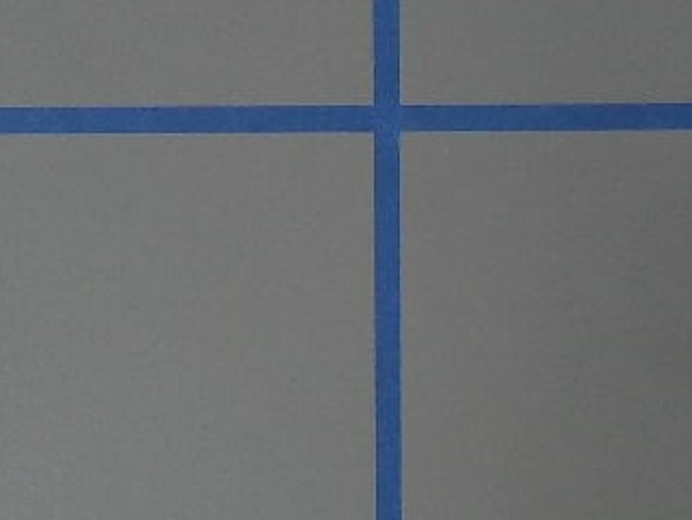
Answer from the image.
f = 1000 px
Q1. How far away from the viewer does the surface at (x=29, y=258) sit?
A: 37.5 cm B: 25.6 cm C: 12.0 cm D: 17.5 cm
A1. A

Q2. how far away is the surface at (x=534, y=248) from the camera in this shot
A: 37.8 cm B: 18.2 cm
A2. A

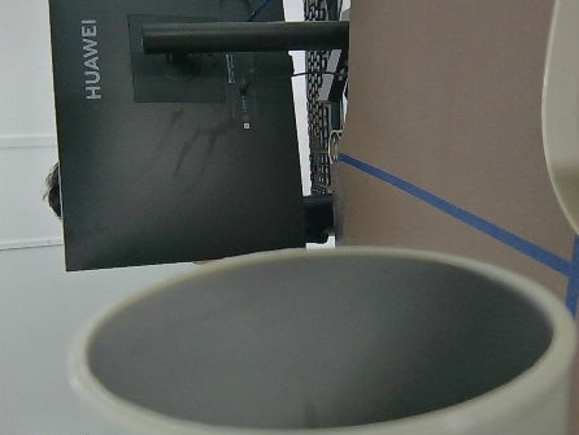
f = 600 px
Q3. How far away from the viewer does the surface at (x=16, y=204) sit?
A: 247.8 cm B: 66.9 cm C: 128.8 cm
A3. A

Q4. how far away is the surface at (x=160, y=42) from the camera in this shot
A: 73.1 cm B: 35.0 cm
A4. A

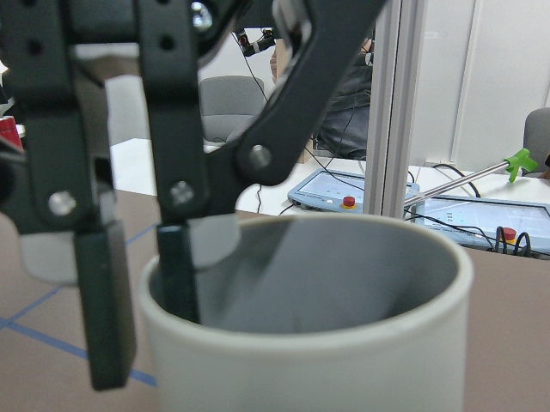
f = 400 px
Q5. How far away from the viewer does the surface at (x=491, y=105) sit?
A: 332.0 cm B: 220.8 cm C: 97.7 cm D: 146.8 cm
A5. B

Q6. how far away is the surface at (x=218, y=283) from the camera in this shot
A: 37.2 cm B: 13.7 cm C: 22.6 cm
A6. B

